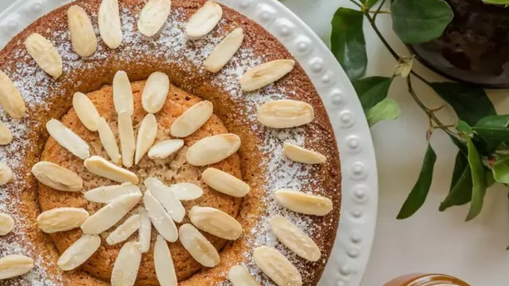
### Camera distance of the green leaf at pixel column 476, row 179? In millimeters, please. A rough figure will do. Leave out the unit.
499

### How far does the green leaf at pixel column 476, row 179 sit from the round cake at pixel column 143, row 186? In millimeters, please. A rough figure will do. Leave out the unit.
176

### Give the depth of the round cake at pixel column 143, row 186 relative to the camera. In millimeters, please. A rough figure will do. Leave out the unit.
514

### Looking at this picture, how long is the green leaf at pixel column 476, row 179? In millimeters, please. A rough figure will do. Leave out the unit.
41

